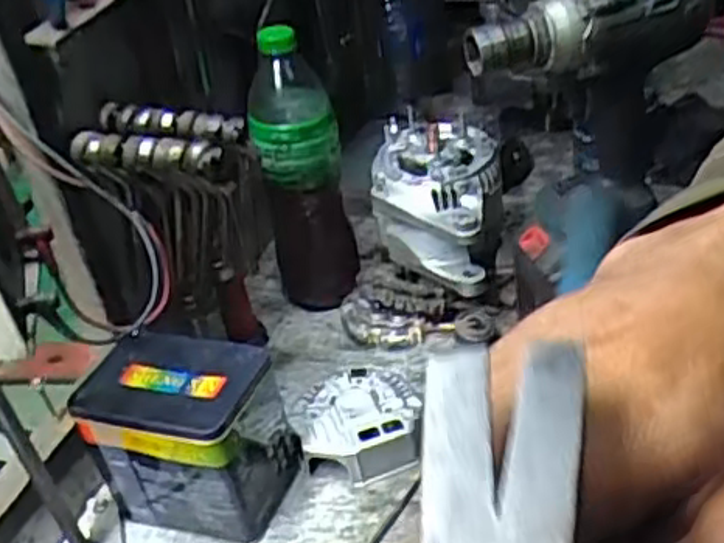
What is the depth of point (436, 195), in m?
0.804
